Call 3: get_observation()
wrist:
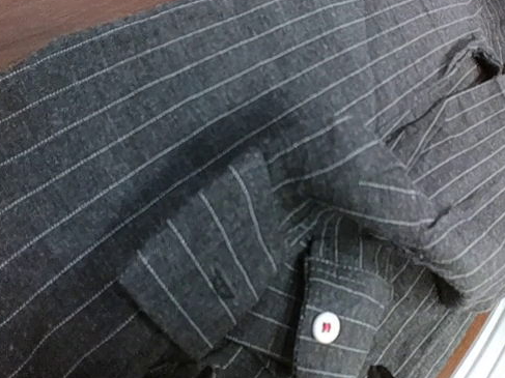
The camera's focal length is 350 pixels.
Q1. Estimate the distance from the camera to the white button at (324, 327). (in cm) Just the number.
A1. 12.9

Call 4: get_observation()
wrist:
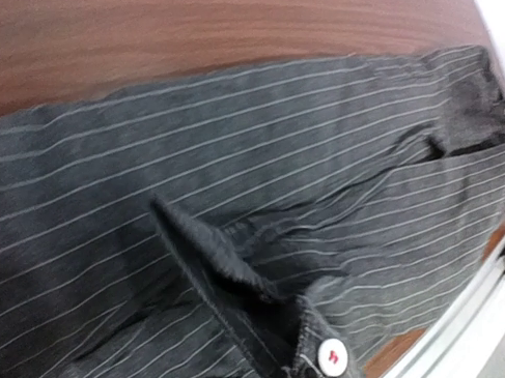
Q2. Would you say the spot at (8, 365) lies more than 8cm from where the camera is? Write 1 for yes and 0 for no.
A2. 1

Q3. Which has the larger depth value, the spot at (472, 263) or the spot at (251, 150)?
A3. spot at (472, 263)

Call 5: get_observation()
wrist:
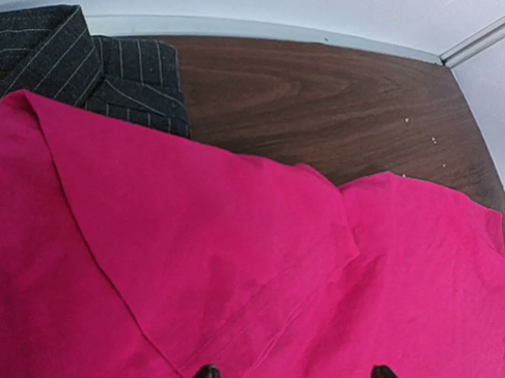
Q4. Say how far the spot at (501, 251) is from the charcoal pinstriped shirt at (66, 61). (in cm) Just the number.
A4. 54.7

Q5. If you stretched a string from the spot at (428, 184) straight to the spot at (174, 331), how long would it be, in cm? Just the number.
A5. 32.0

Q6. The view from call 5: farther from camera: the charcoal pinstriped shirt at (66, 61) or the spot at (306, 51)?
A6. spot at (306, 51)

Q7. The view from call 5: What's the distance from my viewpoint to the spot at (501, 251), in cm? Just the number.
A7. 41.2

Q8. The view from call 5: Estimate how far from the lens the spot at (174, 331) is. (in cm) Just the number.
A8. 14.0

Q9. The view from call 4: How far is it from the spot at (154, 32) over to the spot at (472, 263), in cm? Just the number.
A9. 32.6

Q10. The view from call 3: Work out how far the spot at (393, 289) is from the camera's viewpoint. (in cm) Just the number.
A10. 16.1

